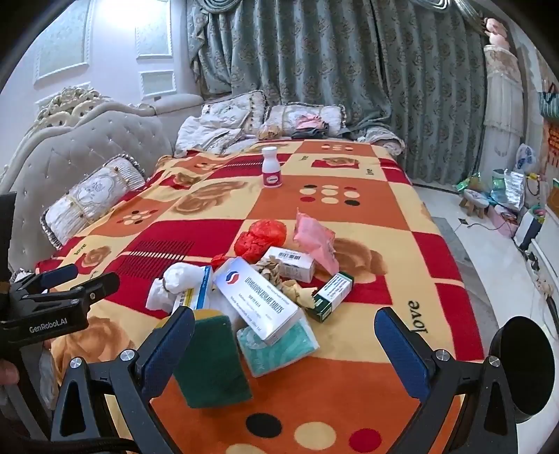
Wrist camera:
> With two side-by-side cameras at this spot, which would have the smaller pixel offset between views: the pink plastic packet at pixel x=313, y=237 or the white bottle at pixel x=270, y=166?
the white bottle
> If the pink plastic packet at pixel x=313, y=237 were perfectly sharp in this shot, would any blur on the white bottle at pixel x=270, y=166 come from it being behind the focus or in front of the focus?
behind the focus
